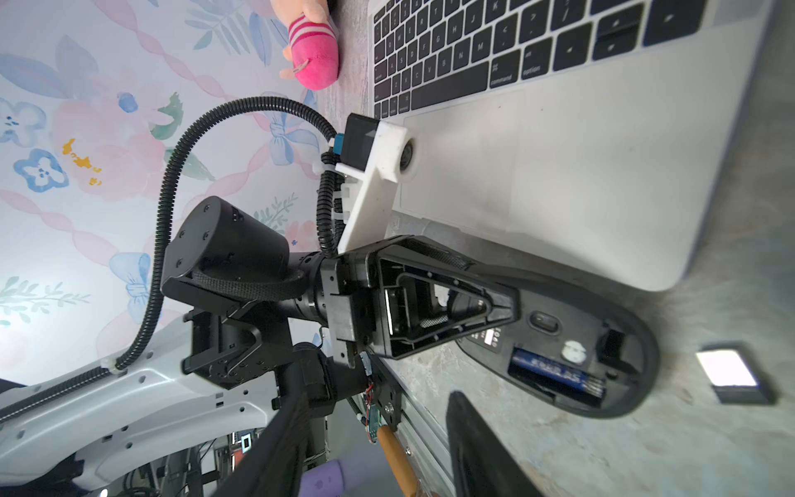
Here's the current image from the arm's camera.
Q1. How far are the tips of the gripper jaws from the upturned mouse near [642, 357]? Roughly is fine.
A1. 12 centimetres

